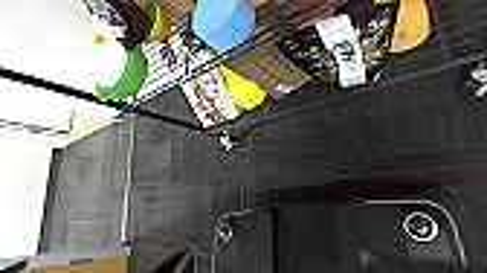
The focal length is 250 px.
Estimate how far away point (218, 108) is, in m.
0.983
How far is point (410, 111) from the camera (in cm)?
81.9
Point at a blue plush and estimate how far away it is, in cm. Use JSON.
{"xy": [224, 18], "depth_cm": 45.7}
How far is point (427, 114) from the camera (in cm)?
78.7
